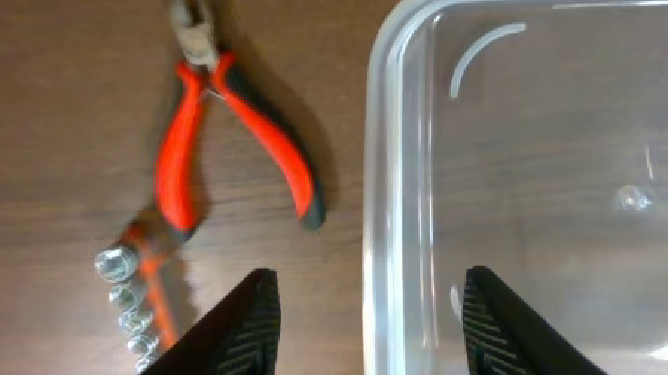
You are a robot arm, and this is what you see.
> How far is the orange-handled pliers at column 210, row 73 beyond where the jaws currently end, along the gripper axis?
11.6 centimetres
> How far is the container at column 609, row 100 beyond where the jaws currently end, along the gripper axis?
10.4 centimetres
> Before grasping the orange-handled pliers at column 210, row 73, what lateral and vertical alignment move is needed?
6.7 centimetres to the left, then 0.3 centimetres up
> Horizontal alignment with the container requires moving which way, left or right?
right
